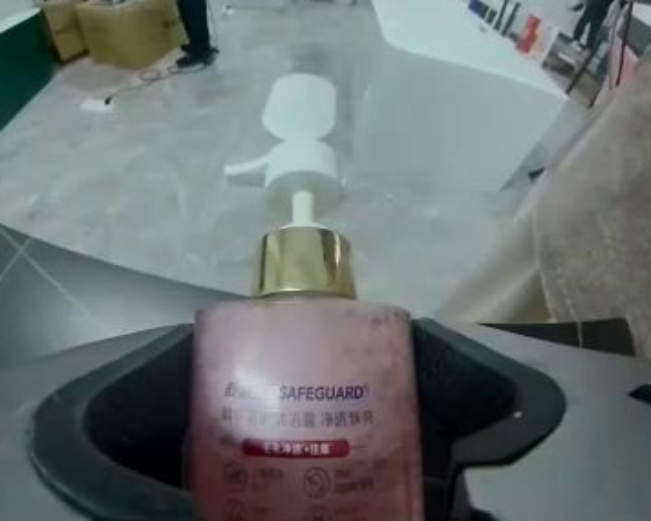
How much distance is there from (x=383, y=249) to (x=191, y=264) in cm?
70.4

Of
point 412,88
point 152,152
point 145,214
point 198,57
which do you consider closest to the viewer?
point 412,88

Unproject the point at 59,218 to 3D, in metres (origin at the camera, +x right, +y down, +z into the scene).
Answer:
(-1.118, -0.112, 0.879)

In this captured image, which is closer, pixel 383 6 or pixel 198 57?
pixel 383 6

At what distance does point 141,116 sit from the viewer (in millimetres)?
1176

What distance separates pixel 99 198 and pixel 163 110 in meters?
0.632

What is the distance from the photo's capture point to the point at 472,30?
0.943 m

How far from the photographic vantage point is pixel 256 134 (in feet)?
4.039

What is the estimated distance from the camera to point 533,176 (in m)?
1.402

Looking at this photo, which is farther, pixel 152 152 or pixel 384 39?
pixel 152 152

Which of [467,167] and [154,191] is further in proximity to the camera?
[467,167]

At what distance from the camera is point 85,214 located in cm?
91.0

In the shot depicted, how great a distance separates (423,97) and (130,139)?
1362 mm

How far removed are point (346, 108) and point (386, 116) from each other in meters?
0.583

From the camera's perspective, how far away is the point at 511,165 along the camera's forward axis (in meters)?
1.115

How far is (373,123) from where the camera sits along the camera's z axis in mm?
965

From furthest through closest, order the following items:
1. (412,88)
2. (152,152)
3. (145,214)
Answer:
(152,152)
(145,214)
(412,88)

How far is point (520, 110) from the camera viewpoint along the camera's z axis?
0.844 meters

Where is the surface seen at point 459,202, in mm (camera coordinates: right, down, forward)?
(634, -252, 1223)

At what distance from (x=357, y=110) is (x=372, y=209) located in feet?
1.533

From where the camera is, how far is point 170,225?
966 millimetres

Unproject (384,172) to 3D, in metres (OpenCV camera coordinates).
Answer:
(0.276, -0.391, 1.207)

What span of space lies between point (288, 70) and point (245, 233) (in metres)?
1.262
